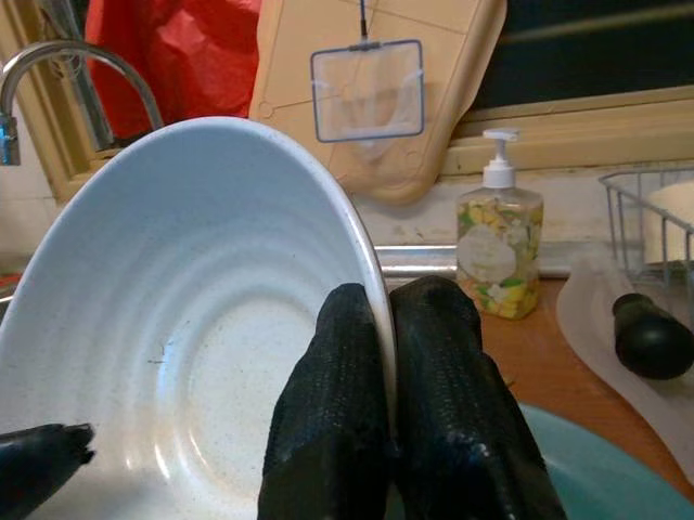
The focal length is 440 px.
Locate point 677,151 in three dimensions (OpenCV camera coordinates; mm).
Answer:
(359, -111, 464)

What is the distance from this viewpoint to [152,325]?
0.17m

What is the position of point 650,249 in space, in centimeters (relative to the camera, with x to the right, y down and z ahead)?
(29.2, -0.4, 41.1)

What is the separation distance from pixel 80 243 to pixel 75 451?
0.242 feet

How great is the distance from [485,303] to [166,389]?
35.0 centimetres

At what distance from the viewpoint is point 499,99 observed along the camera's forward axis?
55.7 cm

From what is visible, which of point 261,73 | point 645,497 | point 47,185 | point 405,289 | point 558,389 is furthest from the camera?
point 47,185

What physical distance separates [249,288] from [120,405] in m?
0.07

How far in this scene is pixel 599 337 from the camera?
0.36m

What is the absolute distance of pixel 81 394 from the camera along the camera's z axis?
6.63 inches

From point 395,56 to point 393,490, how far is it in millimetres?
486

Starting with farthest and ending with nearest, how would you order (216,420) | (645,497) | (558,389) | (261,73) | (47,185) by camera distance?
(47,185), (261,73), (558,389), (645,497), (216,420)

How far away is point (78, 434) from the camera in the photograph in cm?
14.4

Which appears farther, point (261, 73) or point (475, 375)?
point (261, 73)

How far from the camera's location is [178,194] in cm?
15.5

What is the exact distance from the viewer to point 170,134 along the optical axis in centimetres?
13.3

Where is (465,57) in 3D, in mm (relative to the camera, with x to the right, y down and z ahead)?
(138, -225, 494)

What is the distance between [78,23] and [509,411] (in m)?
0.86

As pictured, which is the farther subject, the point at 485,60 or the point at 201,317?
the point at 485,60

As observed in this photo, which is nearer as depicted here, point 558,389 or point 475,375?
point 475,375

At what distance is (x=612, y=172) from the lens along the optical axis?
0.49 meters

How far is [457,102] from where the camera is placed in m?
0.51

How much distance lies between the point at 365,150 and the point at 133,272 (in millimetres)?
405
